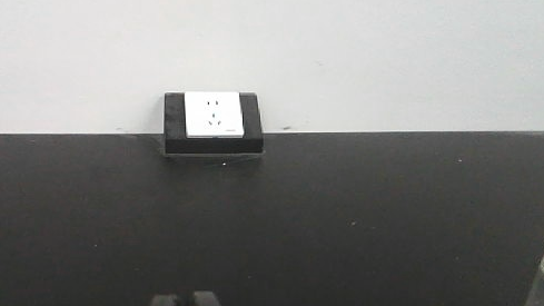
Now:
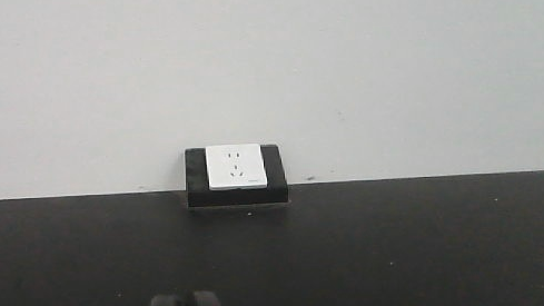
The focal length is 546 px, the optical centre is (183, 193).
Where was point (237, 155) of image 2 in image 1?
[216, 103]
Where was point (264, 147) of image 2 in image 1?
[242, 95]
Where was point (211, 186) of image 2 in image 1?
[189, 133]
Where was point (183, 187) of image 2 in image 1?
[160, 131]
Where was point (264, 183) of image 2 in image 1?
[240, 133]
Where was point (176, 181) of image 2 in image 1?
[154, 124]
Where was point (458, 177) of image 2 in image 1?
[428, 134]
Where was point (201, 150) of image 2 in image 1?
[181, 96]
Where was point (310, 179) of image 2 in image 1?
[286, 129]
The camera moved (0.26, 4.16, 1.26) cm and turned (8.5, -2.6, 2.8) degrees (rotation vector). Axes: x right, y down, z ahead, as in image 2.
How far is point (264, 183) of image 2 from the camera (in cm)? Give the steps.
Match in image 1: (240, 133)
Lens distortion: small
Without the rotation = (240, 133) rotated by (-8.5, 2.6, -2.8) degrees = (264, 211)
Disparity in y = 211 − 183 = 28 px
Pixels from centre = 211 − 193 = 18 px
Depth = (focal length × move down − pixels from centre × move ahead) / disparity = (546 × 4.16 − 18 × 1.26) / 28 = (2271.36 − 22.68) / 28 = 2248.68 / 28 = 80.3 cm
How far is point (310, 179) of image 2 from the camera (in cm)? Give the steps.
Match in image 1: (286, 129)
Lens distortion: small
Without the rotation = (286, 129) rotated by (-8.5, 2.6, -2.8) degrees = (310, 204)
Disparity in y = 204 − 179 = 25 px
Pixels from centre = 204 − 193 = 11 px
Depth = (focal length × move down − pixels from centre × move ahead) / disparity = (546 × 4.16 − 11 × 1.26) / 25 = (2271.36 − 13.86) / 25 = 2257.5 / 25 = 90.3 cm
